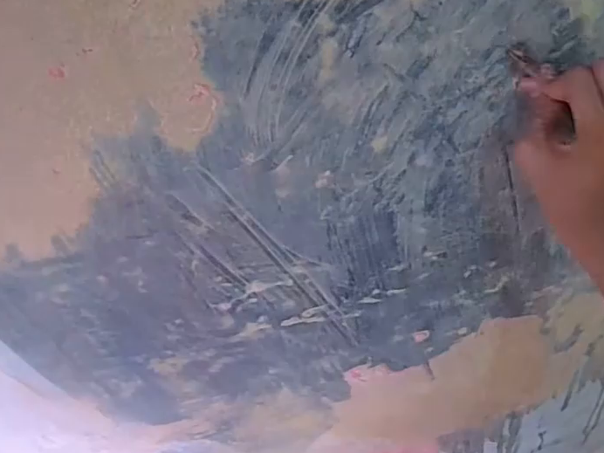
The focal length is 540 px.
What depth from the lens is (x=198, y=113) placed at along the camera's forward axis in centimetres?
32.0

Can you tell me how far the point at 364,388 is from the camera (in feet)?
1.99

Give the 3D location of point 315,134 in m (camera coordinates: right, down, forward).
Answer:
(0.008, -0.058, 0.344)

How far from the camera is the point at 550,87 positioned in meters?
0.30

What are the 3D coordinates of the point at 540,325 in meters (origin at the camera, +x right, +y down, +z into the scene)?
(0.272, 0.117, 0.572)

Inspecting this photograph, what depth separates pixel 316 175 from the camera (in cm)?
36.9

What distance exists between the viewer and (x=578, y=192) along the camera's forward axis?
0.995 ft

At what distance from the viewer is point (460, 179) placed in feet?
1.28

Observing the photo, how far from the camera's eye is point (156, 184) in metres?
0.35

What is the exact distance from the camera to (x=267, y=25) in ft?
0.94

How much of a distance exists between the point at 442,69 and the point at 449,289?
240 millimetres

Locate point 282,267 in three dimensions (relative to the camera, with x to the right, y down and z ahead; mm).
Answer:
(-17, 33, 436)

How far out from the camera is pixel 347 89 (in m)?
0.32
